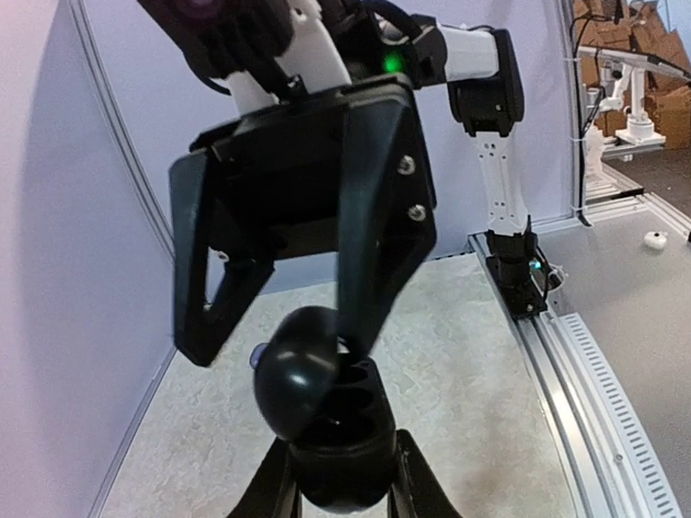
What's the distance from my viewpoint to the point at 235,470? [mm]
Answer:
~486 millimetres.
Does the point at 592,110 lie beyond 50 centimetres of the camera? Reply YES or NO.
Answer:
YES.
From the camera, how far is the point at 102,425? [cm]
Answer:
~55.0 centimetres.
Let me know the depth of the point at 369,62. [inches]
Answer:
~8.7 inches.
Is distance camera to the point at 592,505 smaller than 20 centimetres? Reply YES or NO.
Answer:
NO.
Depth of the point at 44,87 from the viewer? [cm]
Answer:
~52.4 centimetres.
